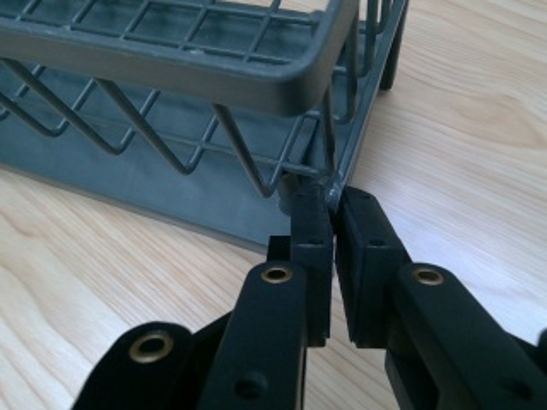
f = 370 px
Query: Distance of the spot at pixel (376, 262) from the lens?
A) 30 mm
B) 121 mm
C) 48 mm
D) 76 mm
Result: D
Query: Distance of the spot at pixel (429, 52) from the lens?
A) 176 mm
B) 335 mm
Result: A
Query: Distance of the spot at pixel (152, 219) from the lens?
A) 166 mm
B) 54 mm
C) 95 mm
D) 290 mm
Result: A
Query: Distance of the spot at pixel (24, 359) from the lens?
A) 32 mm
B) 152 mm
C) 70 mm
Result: B
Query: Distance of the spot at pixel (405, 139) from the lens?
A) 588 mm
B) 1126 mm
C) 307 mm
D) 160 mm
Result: D
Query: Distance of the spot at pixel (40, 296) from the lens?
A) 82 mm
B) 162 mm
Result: B
